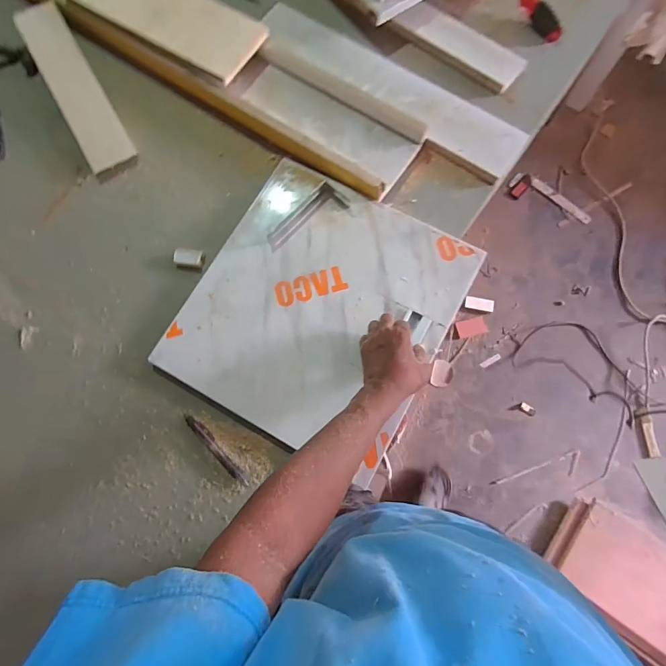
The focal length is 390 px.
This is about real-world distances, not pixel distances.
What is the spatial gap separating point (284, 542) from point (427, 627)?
13.4cm

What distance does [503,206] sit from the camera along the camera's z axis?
1.561 m

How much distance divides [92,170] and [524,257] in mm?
1447

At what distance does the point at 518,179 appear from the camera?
161.8cm

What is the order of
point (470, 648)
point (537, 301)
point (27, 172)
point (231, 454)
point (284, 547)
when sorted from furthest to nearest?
point (537, 301) > point (27, 172) > point (231, 454) > point (284, 547) > point (470, 648)

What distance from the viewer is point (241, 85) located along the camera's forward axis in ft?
2.368

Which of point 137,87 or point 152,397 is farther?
point 137,87

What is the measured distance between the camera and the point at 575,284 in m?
1.501

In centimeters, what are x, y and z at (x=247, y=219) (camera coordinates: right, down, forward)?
(-14.7, -19.5, 66.7)

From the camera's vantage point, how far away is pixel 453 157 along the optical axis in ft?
2.263

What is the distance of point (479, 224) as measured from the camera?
1556mm

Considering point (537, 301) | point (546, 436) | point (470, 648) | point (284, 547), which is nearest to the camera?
point (470, 648)

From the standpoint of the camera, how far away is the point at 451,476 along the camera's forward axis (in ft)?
4.415

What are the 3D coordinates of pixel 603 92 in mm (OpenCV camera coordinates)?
(1173, -1042, 1679)

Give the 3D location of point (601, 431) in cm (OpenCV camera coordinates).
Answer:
(92.8, 34.0, 134.2)

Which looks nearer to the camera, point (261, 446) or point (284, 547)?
point (284, 547)

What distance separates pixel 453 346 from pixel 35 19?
142.0 cm

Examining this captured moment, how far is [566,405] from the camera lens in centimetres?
136.7

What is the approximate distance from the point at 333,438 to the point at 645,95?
210.9 centimetres

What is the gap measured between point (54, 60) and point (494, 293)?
143.8cm

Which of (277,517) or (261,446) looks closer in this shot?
(277,517)

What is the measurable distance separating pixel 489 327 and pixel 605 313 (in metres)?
0.449

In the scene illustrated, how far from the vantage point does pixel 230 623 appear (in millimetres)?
238
